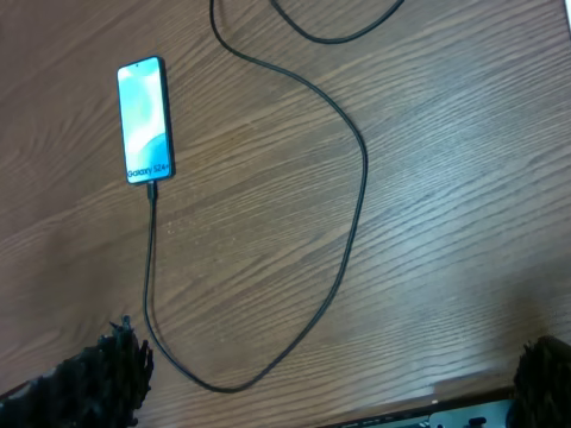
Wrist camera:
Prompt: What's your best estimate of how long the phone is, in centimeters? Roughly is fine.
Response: 16 centimeters

